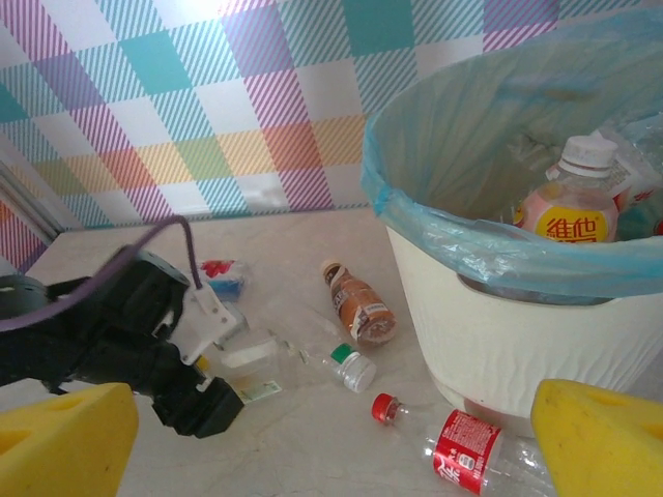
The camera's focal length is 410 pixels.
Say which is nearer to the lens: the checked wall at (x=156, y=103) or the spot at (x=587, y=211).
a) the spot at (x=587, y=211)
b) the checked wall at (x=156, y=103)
a) the spot at (x=587, y=211)
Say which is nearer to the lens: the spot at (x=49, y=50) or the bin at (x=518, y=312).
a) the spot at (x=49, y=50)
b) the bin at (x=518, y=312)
b) the bin at (x=518, y=312)
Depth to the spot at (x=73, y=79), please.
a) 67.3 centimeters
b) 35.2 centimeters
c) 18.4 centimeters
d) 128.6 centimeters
a) 67.3 centimeters
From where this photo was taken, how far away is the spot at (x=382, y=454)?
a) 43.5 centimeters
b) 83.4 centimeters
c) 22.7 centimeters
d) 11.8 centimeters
a) 43.5 centimeters
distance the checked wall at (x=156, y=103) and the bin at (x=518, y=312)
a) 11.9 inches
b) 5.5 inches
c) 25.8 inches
c) 25.8 inches
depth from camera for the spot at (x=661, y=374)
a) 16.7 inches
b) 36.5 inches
a) 16.7 inches
